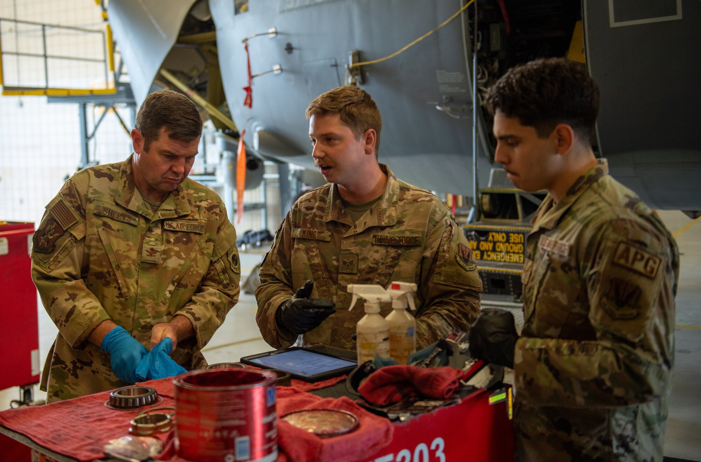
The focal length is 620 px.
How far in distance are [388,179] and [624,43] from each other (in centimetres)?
235

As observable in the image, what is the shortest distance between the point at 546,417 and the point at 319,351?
2.40 ft

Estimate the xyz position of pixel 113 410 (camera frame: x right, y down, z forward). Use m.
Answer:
(-0.58, 0.44, 1.52)

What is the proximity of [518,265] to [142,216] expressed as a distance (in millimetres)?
3233

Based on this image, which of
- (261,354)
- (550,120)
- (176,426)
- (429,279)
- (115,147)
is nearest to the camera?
(176,426)

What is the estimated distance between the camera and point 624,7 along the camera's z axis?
377 cm

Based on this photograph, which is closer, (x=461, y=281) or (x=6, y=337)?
(x=461, y=281)

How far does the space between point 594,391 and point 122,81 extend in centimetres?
1473

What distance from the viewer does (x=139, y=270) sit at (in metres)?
2.25

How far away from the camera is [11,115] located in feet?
62.2

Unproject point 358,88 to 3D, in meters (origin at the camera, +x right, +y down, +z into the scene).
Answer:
(0.03, -0.55, 2.38)

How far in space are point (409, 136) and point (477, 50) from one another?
39.2 inches

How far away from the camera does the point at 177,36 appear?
685cm

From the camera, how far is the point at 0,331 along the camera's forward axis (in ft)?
13.0

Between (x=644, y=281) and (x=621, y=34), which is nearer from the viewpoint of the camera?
(x=644, y=281)

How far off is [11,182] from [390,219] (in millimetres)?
20079

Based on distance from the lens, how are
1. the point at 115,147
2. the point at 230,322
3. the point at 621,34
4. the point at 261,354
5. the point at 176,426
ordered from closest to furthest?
1. the point at 176,426
2. the point at 261,354
3. the point at 621,34
4. the point at 230,322
5. the point at 115,147

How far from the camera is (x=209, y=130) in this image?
15102mm

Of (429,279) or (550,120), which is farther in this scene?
(429,279)

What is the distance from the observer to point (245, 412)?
1128 mm

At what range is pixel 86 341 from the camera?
7.13ft

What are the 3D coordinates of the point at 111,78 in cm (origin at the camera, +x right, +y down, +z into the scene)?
(-623, -398, 1608)

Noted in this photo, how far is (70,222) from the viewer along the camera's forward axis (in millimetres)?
2150
